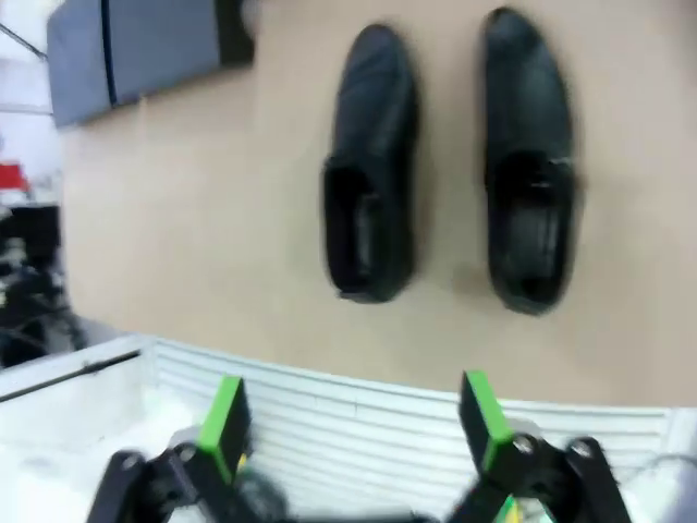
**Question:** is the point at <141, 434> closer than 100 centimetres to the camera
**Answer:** Yes.

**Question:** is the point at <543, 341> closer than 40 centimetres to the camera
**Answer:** Yes.

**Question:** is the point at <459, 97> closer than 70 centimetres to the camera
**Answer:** Yes.

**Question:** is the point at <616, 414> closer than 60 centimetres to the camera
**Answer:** Yes.

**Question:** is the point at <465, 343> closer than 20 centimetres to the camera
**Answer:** No.

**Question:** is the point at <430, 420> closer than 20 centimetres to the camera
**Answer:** No.

